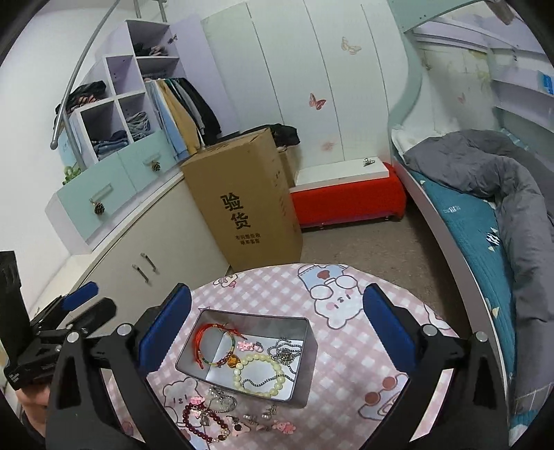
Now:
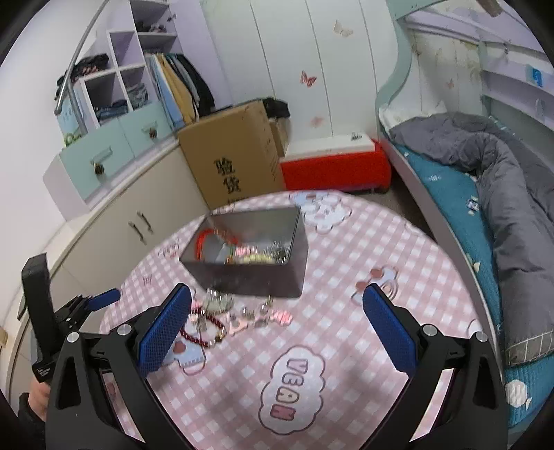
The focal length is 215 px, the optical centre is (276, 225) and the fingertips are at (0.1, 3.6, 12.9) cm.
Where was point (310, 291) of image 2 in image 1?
[316, 402]
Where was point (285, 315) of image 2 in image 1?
[288, 425]
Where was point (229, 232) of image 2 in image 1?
[230, 324]
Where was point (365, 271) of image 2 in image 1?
[376, 382]
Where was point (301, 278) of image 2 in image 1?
[307, 391]
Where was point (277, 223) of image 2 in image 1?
[284, 325]
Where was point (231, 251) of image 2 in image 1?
[232, 345]
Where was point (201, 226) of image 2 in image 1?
[198, 322]
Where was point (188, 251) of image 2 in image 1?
[185, 353]
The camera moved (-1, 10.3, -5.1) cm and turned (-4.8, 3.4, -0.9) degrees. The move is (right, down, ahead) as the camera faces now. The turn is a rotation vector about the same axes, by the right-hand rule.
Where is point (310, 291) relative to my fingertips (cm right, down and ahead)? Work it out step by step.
In image 1: (316, 402)
Lens distortion: too large to triangulate
Depth ≈ 24.2 cm
Right of the camera ≈ 4.1 cm
Down from the camera ≈ 7.8 cm
Offset = (right, down, depth) - fingertips = (4.1, 7.8, 24.2) - (0.1, 3.6, 12.9) = (4.0, 4.2, 11.3) cm
Would the fingertips close on that exact spot? no
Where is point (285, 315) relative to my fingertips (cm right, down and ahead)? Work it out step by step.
In image 1: (288, 425)
Lens distortion: too large to triangulate
Depth ≈ 22.4 cm
Right of the camera ≈ 1.0 cm
Down from the camera ≈ 10.0 cm
Offset = (right, down, depth) - fingertips = (1.0, 10.0, 22.4) - (0.1, 3.6, 12.9) = (0.9, 6.4, 9.5) cm
Would the fingertips close on that exact spot? no
